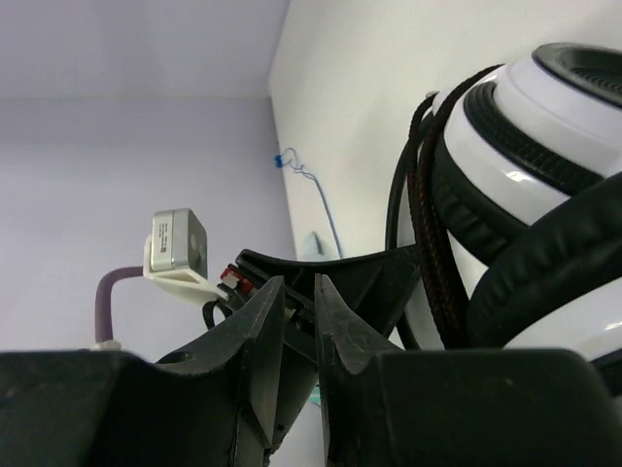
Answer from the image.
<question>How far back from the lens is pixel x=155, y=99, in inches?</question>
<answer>29.7 in</answer>
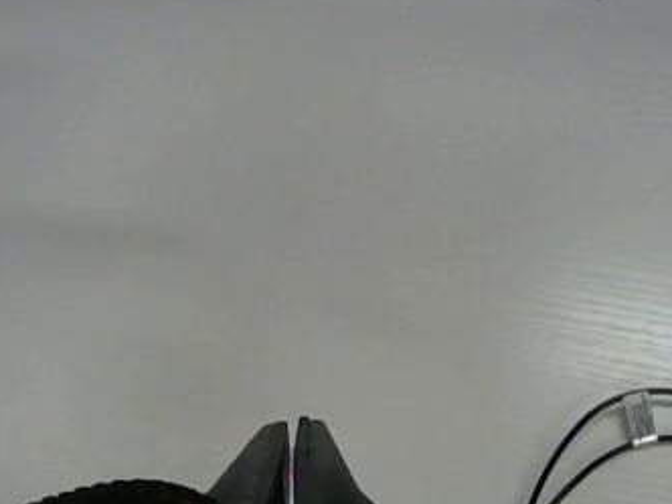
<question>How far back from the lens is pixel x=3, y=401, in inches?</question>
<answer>16.6 in</answer>
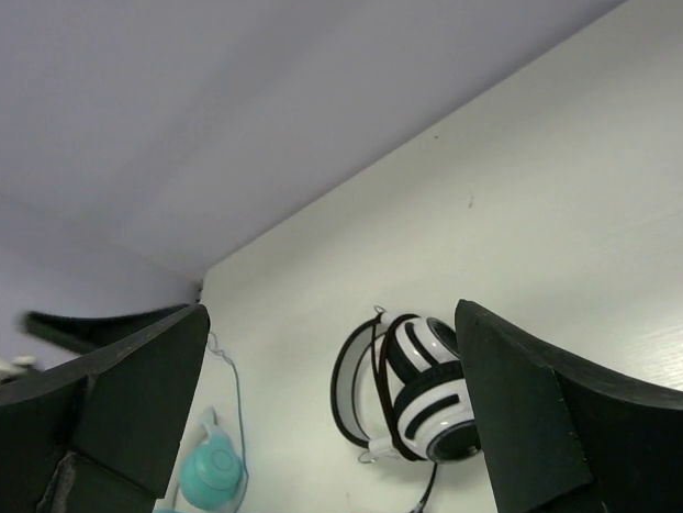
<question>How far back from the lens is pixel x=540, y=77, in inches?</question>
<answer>22.7 in</answer>
